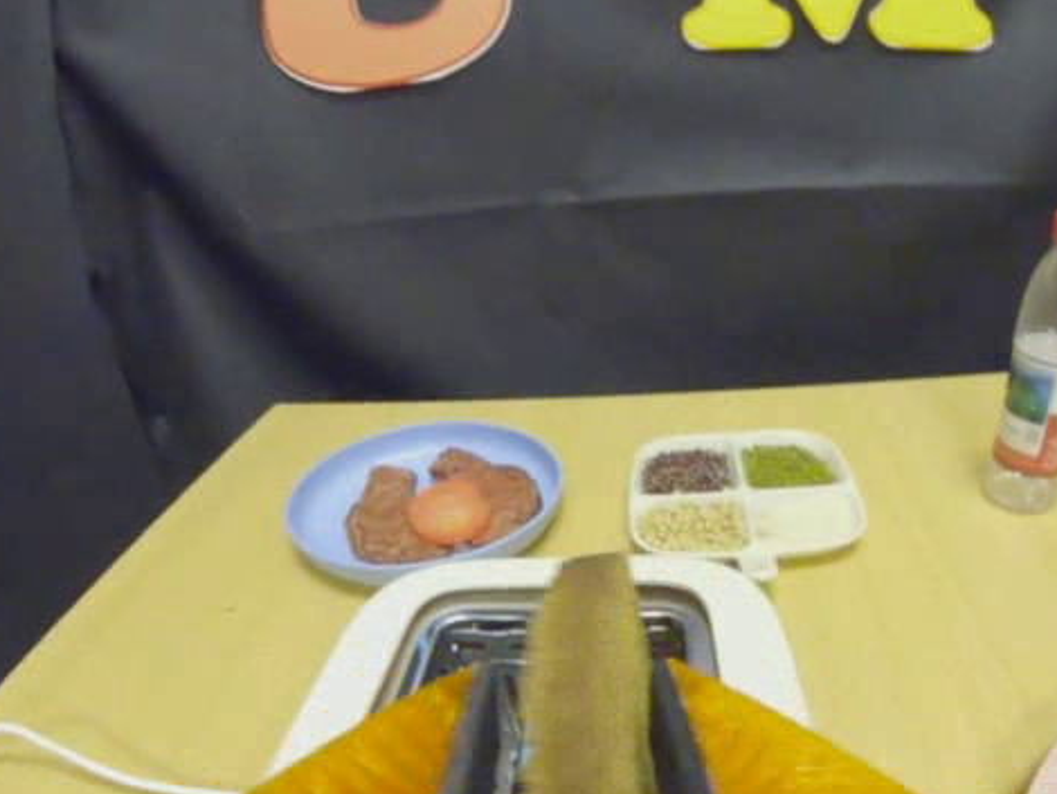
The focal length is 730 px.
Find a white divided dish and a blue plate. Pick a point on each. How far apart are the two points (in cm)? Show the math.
White divided dish: at (794, 522), depth: about 45.4 cm
Blue plate: at (315, 518), depth: about 49.6 cm
Offset across the image: about 34.0 cm
Depth offset = 49.6 - 45.4 = 4.2 cm
Distance = sqrt(offset across the image^2 + depth offset^2) = sqrt(34.0^2 + 4.2^2) = 34.3 cm
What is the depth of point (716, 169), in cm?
74.1
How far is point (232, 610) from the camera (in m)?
0.411
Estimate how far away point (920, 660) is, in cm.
32.7
